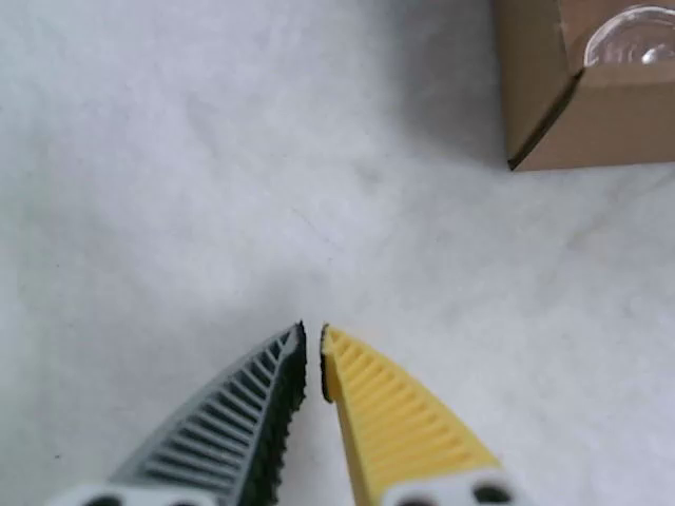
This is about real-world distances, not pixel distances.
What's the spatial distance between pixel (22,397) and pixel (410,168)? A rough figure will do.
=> 172 mm
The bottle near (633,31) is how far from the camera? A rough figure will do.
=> 158 mm
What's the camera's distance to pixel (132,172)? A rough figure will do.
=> 192 mm
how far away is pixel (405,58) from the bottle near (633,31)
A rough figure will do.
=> 79 mm
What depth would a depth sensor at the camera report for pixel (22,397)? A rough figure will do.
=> 181 mm
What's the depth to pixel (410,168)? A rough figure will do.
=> 184 mm
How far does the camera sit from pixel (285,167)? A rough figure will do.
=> 188 mm
